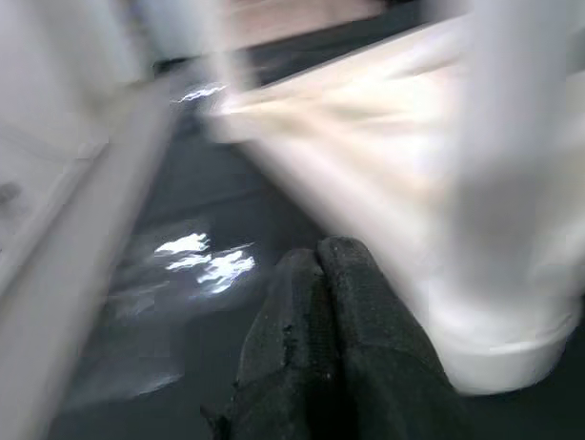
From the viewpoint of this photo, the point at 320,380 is 6.0cm away.
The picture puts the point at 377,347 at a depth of 6.1cm.
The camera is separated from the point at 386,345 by 6.2cm.
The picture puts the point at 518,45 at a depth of 9.0cm.
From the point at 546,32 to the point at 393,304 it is 7.3cm.
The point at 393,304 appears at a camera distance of 6.9cm.
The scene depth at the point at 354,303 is 6.9cm.
